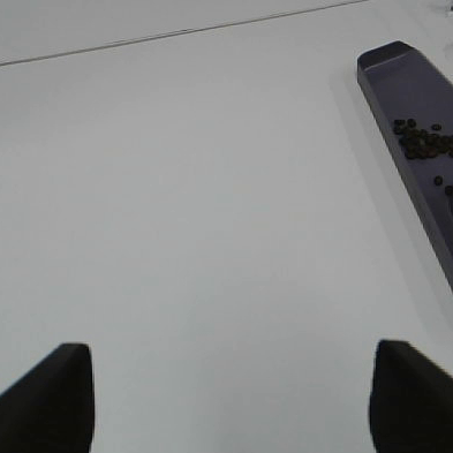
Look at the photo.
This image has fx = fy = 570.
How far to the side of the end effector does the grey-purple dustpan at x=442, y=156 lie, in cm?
Right 19.3 centimetres.
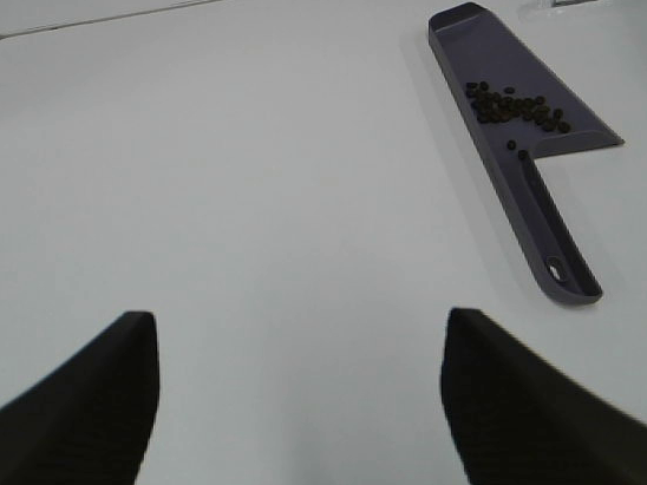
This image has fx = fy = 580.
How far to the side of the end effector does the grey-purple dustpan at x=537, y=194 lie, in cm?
Right 18.7 centimetres.
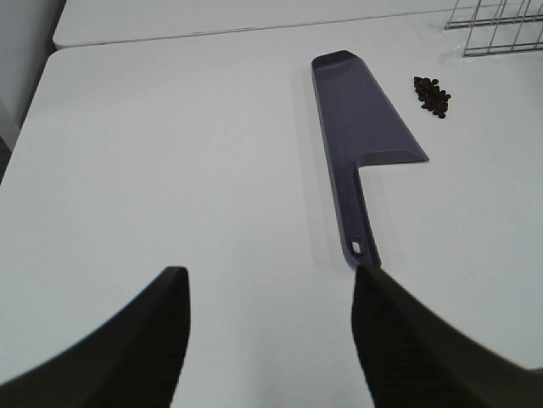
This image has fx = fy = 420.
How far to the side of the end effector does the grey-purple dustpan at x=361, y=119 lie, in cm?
Right 12.0 centimetres.
